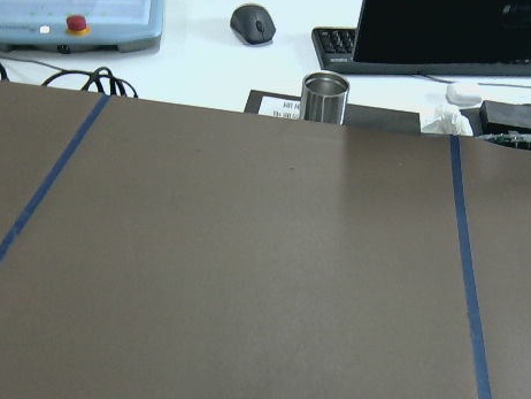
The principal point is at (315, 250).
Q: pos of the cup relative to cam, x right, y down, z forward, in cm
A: 1.3, -18.9, 62.9
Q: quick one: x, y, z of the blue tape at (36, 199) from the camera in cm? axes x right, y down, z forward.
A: -25.6, -4.6, 48.7
